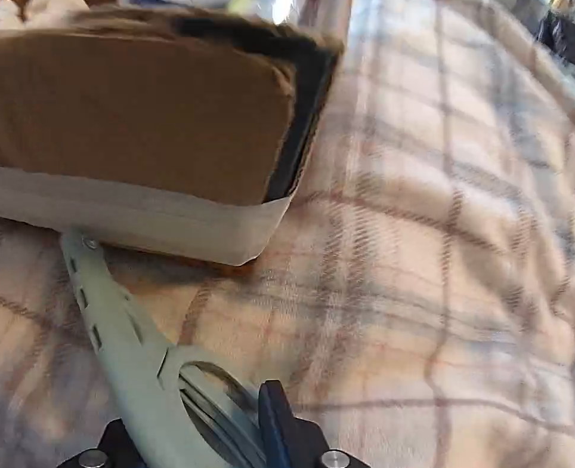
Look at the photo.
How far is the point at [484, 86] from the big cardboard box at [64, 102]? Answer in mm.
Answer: ~261 millimetres
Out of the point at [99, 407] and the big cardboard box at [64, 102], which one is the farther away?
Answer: The point at [99, 407].
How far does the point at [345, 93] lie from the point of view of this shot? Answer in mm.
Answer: Around 191 millimetres.
